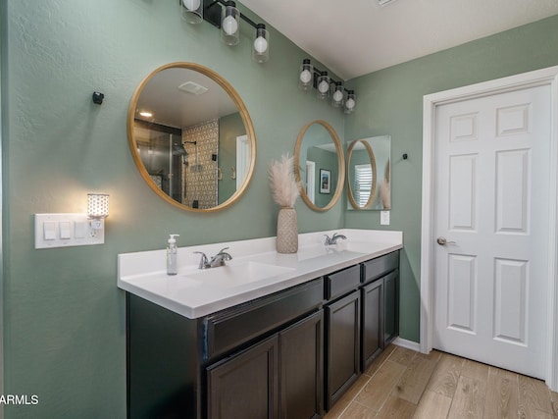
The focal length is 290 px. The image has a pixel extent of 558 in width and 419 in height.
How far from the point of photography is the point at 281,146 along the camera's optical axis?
2.15 metres

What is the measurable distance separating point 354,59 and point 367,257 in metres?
1.70

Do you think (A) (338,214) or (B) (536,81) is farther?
(A) (338,214)

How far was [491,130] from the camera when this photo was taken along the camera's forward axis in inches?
84.0

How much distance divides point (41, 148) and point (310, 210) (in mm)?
1789

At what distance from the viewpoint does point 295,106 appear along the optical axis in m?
2.28

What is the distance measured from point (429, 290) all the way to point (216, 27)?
246 centimetres

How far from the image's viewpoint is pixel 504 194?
208 cm

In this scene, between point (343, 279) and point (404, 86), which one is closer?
point (343, 279)

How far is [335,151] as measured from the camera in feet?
8.96

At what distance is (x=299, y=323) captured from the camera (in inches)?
53.1

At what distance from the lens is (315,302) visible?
4.76 feet

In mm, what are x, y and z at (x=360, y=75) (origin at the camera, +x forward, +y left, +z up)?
(2721, -778, 1281)

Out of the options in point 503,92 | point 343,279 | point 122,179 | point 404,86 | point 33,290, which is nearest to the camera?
point 33,290

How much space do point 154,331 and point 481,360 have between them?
2398mm

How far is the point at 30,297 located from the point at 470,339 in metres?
2.78

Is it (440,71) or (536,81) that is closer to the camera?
(536,81)

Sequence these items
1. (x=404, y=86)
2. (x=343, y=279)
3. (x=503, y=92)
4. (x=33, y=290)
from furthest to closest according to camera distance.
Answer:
(x=404, y=86)
(x=503, y=92)
(x=343, y=279)
(x=33, y=290)

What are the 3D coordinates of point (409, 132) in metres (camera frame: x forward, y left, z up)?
(2.44, -1.12, 0.66)

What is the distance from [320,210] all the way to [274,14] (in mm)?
1495

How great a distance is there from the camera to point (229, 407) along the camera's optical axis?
40.7 inches

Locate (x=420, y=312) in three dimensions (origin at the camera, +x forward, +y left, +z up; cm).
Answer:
(237, -118, -86)

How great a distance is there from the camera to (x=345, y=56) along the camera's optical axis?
2411 mm
